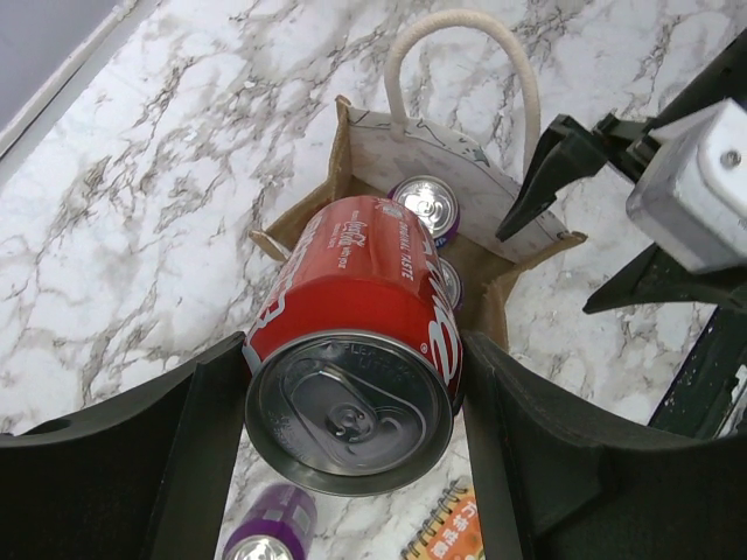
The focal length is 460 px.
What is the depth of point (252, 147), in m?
0.495
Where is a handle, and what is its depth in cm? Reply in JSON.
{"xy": [452, 18], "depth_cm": 25.9}
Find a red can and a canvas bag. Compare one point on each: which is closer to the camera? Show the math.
Red can: at (354, 347), depth ≈ 10.9 cm
Canvas bag: at (379, 148), depth ≈ 40.0 cm
Compare the depths: 10.9 < 40.0
Closer to the camera: red can
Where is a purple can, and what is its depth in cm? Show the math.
Pixel: (424, 195)
Edges: (407, 179), (456, 231)
Apparent size = √((456 - 407)² + (231 - 179)²) = 71 px
Physical size ≈ 5.9 cm
Distance from the camera = focal length · physical size / apparent size = 460 · 5.9 / 71 = 38.2 cm
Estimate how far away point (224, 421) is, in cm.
11.5
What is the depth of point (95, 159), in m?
0.490
